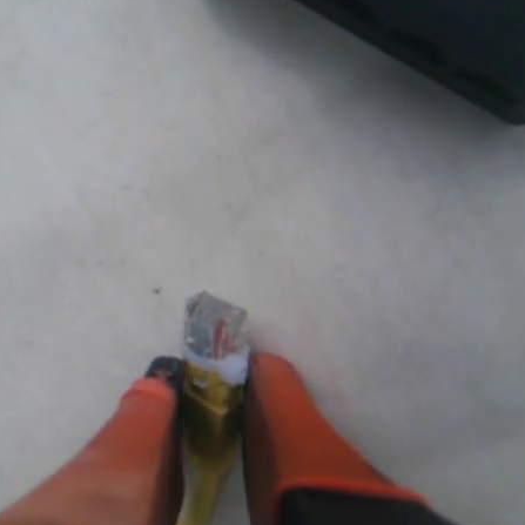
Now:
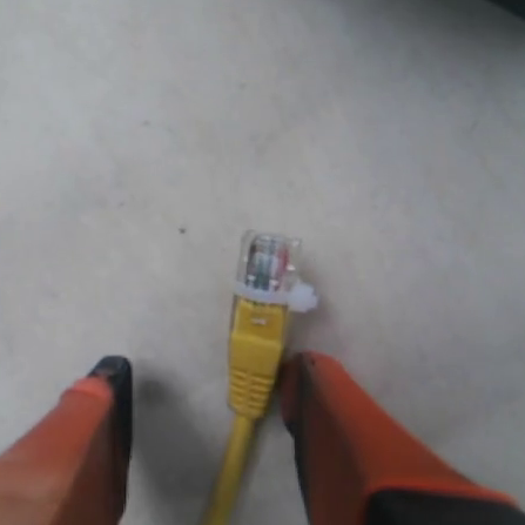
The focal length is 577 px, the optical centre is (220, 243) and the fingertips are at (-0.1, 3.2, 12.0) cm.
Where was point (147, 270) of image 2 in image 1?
[120, 326]
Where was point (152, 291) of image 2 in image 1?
[123, 346]
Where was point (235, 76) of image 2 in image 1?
[212, 149]
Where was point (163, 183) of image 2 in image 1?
[139, 245]
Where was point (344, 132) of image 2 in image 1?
[313, 206]
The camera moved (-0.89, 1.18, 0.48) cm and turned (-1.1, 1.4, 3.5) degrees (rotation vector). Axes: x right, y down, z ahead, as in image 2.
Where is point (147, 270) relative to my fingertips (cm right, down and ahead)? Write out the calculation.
In image 1: (120, 326)
Lens distortion: small
Corrected for the turn = (120, 326) rotated by (1.1, -1.4, -3.5) degrees = (111, 321)
Parallax in y = 321 − 270 = 51 px
Pixels from centre = 321 − 243 = 78 px
Depth = (focal length × move down − pixels from centre × move ahead) ÷ parallax = (577 × 1.18 − 78 × 0.48) ÷ 51 = (680.86 − 37.44) ÷ 51 = 643.42 ÷ 51 = 12.6 cm
Right of the camera = (x − centre x) × depth ÷ focal length = (147 − 220) × 12.6 ÷ 577 = -1.6 cm
Down from the camera = (y − centre y) × depth ÷ focal length = (270 − 243) × 12.6 ÷ 577 = 0.6 cm
Offset = (right, down, depth) − fingertips = (-1.6, 0.6, 12.6) − (-0.1, 3.2, 12.0) = (-1.5, -2.6, 0.6) cm
Between the fingers? no
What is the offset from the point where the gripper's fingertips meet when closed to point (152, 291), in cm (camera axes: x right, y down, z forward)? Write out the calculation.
In image 1: (123, 346)
Lens distortion: small
Corrected for the turn = (123, 346) rotated by (1.1, -1.4, -3.5) degrees = (115, 341)
Parallax in y = 341 − 291 = 50 px
Pixels from centre = 341 − 243 = 98 px
Depth = (focal length × move down − pixels from centre × move ahead) ÷ parallax = (577 × 1.18 − 98 × 0.48) ÷ 50 = (680.86 − 47.04) ÷ 50 = 633.82 ÷ 50 = 12.7 cm
Right of the camera = (x − centre x) × depth ÷ focal length = (152 − 220) × 12.7 ÷ 577 = -1.5 cm
Down from the camera = (y − centre y) × depth ÷ focal length = (291 − 243) × 12.7 ÷ 577 = 1.1 cm
Offset = (right, down, depth) − fingertips = (-1.5, 1.1, 12.7) − (-0.1, 3.2, 12.0) = (-1.4, -2.1, 0.7) cm
Between the fingers? maybe
